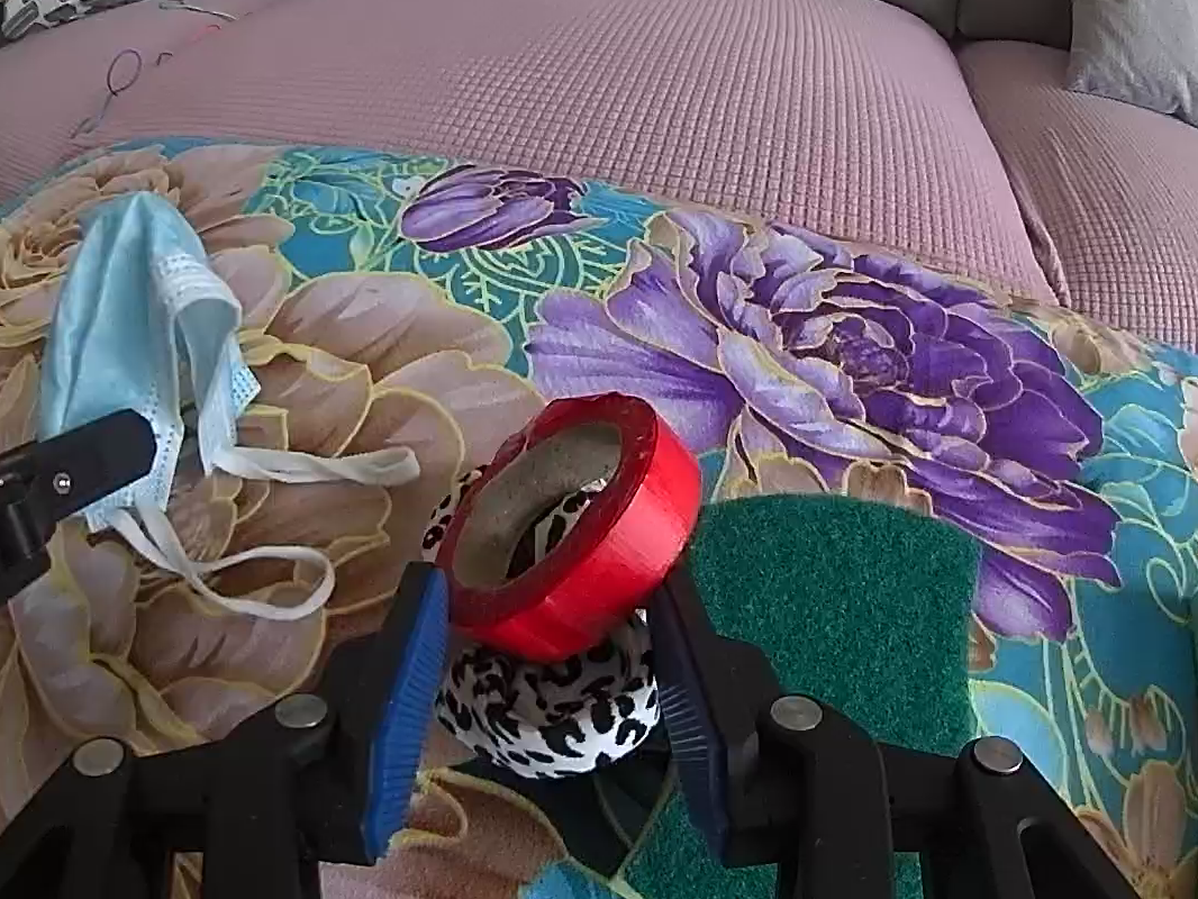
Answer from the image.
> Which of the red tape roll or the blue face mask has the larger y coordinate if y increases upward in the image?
The blue face mask.
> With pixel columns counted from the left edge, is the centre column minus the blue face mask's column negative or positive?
Positive.
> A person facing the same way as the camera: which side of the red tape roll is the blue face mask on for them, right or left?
Left.
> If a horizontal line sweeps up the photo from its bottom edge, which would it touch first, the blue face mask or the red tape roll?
The red tape roll.
